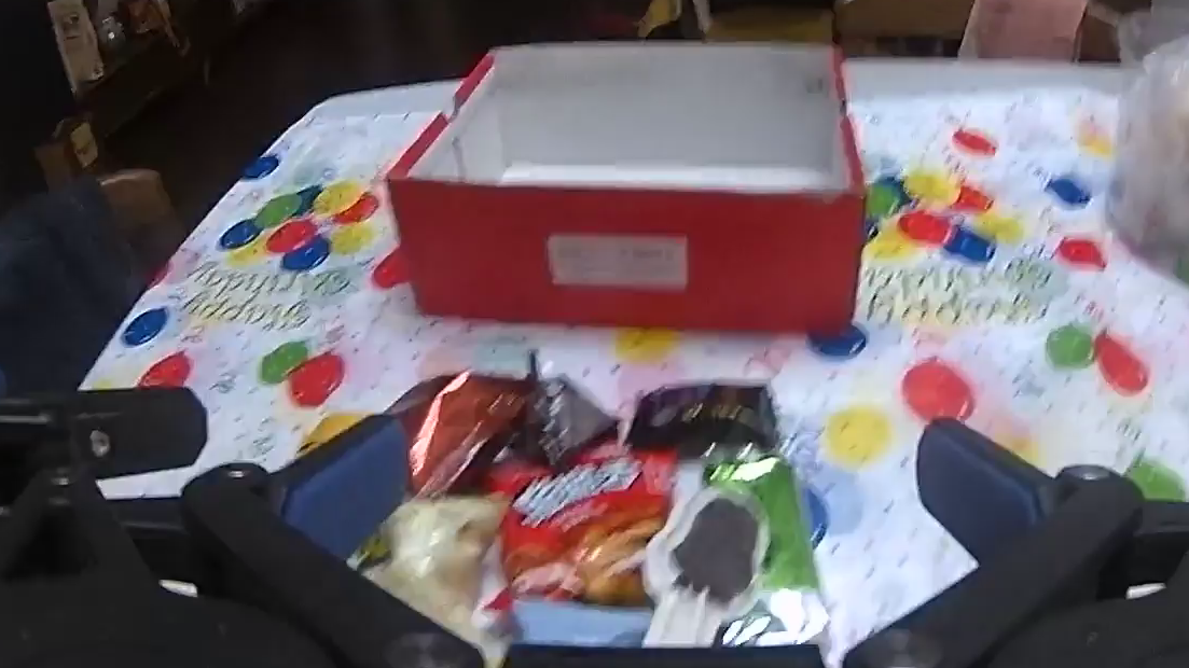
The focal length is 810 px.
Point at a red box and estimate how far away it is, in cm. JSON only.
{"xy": [579, 147], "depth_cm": 67.4}
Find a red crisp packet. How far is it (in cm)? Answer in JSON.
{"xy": [574, 536], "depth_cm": 34.9}
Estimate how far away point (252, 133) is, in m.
2.203
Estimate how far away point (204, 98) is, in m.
2.401
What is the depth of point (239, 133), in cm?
220.1
